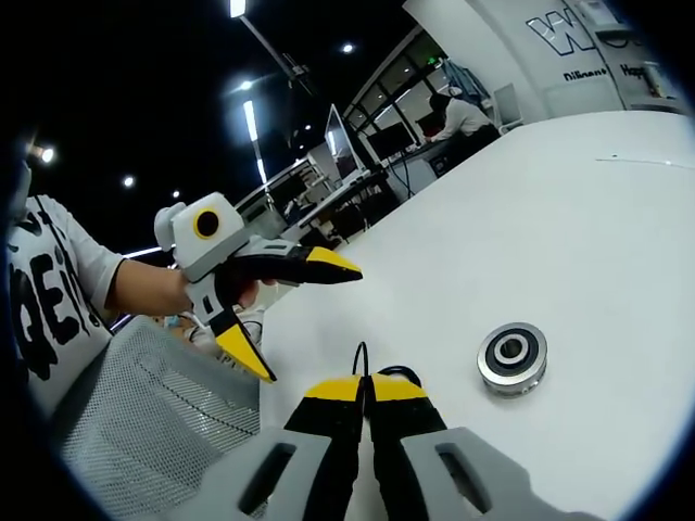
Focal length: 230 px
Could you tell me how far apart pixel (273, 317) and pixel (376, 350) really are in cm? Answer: Approximately 30.0 centimeters.
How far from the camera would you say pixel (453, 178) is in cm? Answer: Approximately 52.2 centimeters.
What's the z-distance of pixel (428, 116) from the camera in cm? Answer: Approximately 249.0 centimeters.
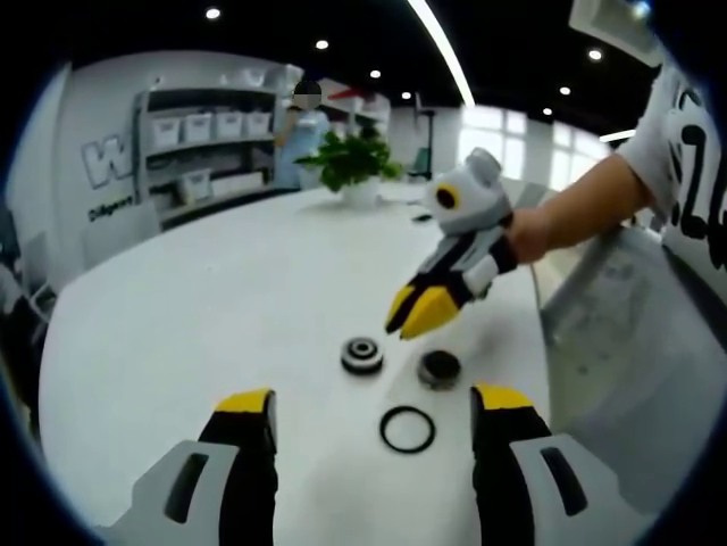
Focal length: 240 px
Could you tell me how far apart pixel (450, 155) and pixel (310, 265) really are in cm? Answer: Approximately 512.4 centimeters.
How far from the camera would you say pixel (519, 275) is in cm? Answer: Approximately 42.4 centimeters.
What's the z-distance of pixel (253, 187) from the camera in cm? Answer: Approximately 229.6 centimeters.
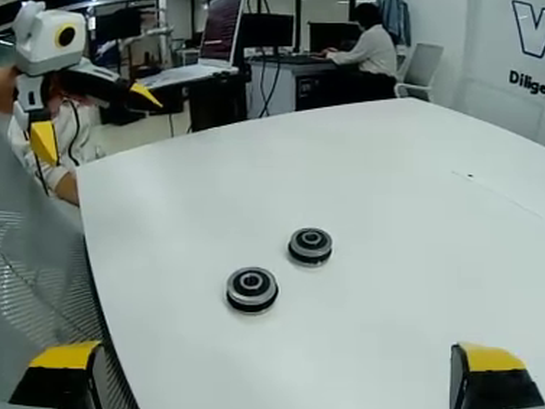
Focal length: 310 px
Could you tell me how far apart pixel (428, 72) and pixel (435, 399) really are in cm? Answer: Approximately 229.8 centimeters.
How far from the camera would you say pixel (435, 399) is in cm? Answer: Approximately 16.5 centimeters.
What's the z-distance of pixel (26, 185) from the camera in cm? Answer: Approximately 26.5 centimeters.
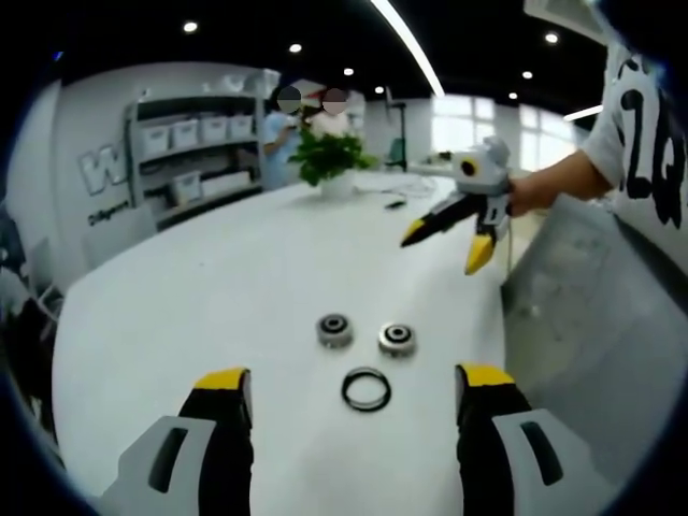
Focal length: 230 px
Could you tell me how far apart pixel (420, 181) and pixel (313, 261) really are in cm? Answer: Approximately 122.2 centimeters.
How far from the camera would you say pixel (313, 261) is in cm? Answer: Approximately 43.3 centimeters.
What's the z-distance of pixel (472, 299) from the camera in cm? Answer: Approximately 30.5 centimeters.
